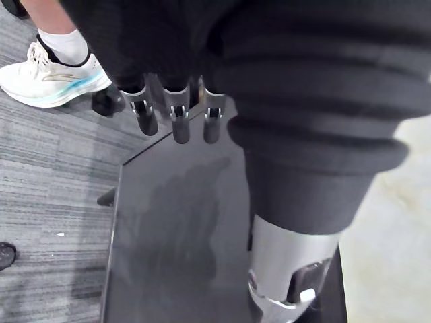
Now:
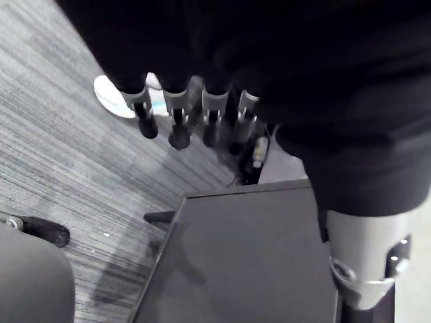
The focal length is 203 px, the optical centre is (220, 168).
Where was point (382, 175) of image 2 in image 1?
on the gripper
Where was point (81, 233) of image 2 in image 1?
[29, 242]
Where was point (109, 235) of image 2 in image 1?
[64, 233]
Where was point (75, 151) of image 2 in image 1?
out of view
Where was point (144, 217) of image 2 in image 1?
[98, 202]
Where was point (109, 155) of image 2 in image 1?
[21, 148]
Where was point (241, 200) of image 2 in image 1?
[164, 146]
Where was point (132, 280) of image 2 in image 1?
hidden
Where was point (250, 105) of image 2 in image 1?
on the gripper
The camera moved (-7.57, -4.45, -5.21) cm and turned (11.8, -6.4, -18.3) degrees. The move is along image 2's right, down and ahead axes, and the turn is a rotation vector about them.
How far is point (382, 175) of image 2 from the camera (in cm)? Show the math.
Match in image 1: it moves with the camera, so can't triangulate
Depth by eye ≈ 4.5 cm
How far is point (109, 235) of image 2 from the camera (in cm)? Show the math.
Match in image 1: (64, 233)
Lens distortion: small
With the camera's turn undone = (64, 233) rotated by (-11.8, 6.4, 18.3) degrees = (71, 225)
Parallax in x = 71 - 109 = -38 px
Pixels from centre = 71 - 220 = -149 px
Depth = (focal length * move right - pixels from centre * move ahead) / parallax = (203 * (-7.57) - (-149) * (-5.21)) / (-38) = (-1536.71 - 776.29) / (-38) = -2313 / (-38) = 60.9 cm
